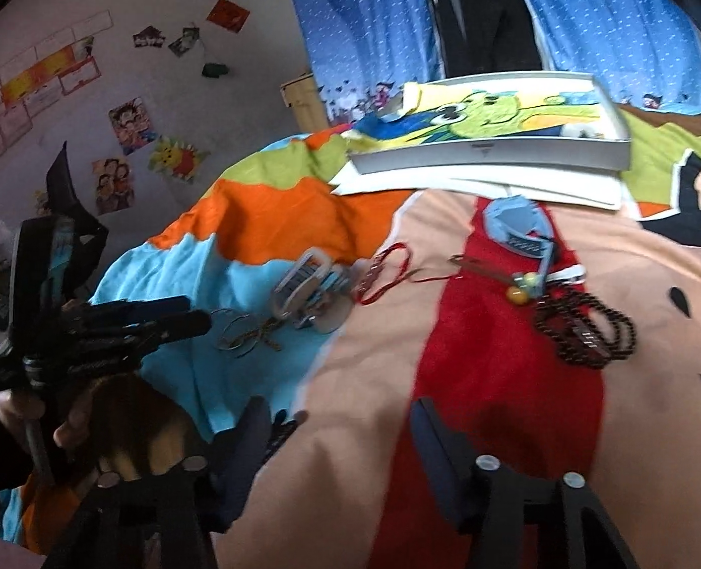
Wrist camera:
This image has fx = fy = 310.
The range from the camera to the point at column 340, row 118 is 51.0 inches.
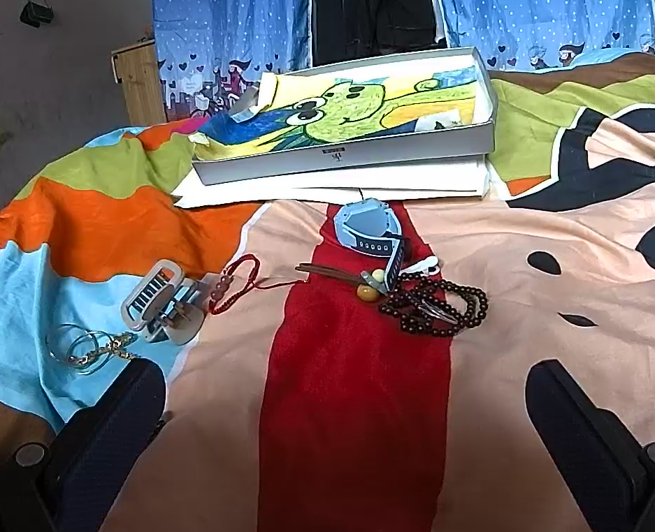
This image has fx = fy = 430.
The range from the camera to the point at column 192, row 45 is 51.5 inches.
